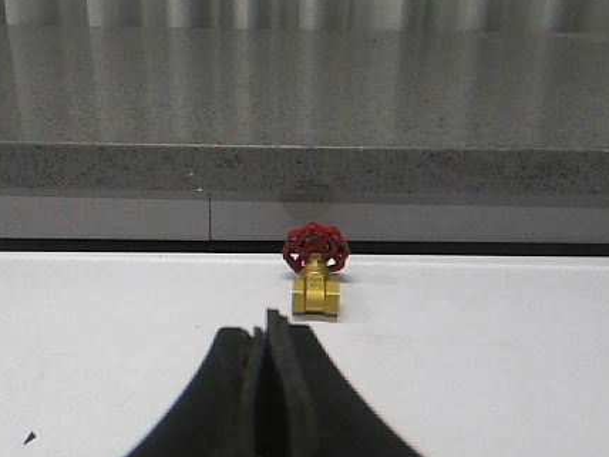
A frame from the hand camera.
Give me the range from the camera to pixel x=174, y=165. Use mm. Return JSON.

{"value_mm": 554}

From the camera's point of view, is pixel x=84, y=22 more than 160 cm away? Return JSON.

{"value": false}

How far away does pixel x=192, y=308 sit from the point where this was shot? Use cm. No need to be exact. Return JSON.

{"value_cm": 51}

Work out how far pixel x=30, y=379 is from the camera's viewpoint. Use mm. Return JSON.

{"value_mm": 425}

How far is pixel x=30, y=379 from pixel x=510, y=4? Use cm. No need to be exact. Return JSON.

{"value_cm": 93}

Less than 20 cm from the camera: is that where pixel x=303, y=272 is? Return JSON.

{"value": false}

